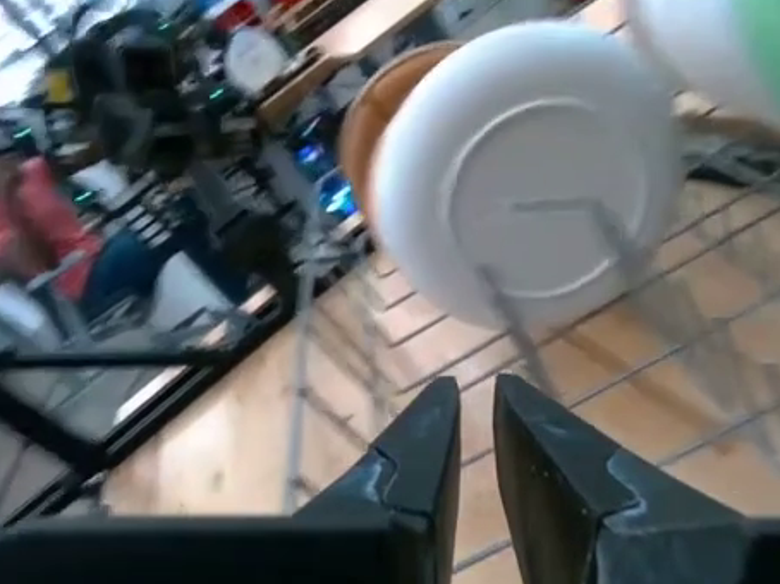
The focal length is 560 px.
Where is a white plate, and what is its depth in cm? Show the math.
Location: (530, 127)
Edge pixels: (432, 302), (627, 47)
Size in pixels = sqrt((627 - 432)^2 + (302 - 47)^2) = 321 px
Physical size: about 18.9 cm
Distance = focal length * physical size / size in pixels = 560 * 18.9 / 321 = 33.0 cm
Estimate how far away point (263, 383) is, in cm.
67.0
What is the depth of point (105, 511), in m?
0.68
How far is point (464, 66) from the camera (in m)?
0.30
